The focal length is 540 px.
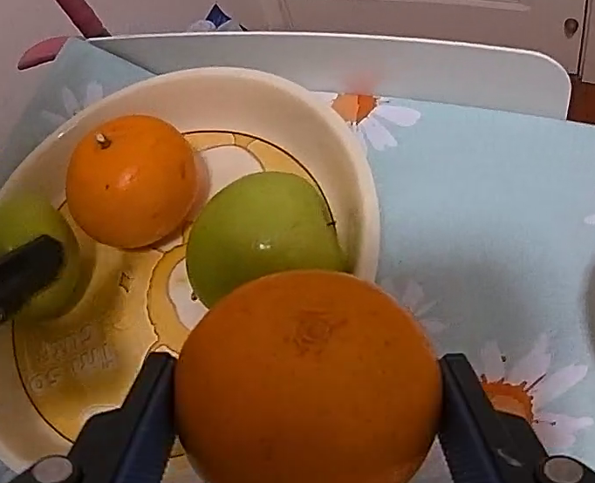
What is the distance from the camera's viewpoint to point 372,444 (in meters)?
0.093

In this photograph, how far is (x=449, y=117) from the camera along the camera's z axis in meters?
0.231

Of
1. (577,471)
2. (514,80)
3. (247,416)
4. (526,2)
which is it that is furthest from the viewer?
(526,2)

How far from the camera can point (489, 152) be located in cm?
21.7

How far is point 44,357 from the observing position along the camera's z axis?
21.9cm

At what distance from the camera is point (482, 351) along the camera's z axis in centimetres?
17.9

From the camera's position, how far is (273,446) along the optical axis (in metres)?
0.092

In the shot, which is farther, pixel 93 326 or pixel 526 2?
pixel 526 2

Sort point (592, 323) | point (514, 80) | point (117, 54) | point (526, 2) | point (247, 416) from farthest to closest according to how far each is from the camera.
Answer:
point (526, 2) > point (117, 54) > point (514, 80) > point (592, 323) > point (247, 416)

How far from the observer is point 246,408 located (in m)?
0.095

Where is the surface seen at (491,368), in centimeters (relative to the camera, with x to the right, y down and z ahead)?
(6.7, 4.5, 17.5)

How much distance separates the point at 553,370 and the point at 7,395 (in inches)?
8.57

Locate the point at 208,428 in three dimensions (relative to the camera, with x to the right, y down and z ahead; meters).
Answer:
(-0.017, 0.036, 0.097)

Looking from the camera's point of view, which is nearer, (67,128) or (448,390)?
(448,390)

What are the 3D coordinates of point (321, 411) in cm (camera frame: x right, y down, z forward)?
(0.4, 3.0, 9.3)

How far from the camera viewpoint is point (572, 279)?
18.1 cm

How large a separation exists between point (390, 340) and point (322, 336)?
0.044 ft

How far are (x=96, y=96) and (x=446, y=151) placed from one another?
0.620 ft

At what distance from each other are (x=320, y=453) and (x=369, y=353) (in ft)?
0.068

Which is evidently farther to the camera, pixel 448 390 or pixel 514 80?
pixel 514 80

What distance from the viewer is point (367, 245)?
0.570 ft

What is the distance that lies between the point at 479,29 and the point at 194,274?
3.884ft

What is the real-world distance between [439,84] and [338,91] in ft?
0.169
